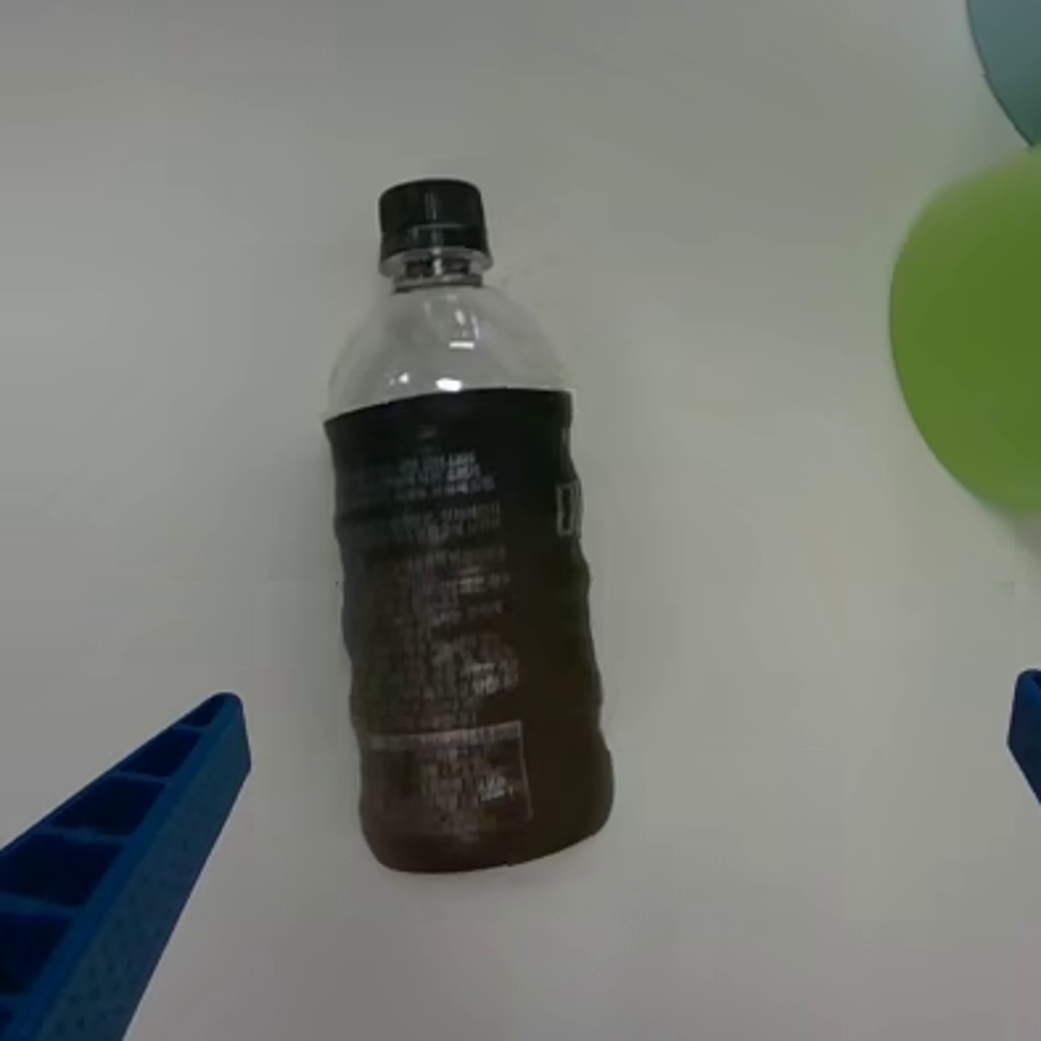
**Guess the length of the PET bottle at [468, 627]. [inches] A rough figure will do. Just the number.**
7

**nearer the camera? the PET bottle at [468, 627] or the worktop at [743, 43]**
PET bottle

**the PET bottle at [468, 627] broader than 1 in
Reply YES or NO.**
YES.

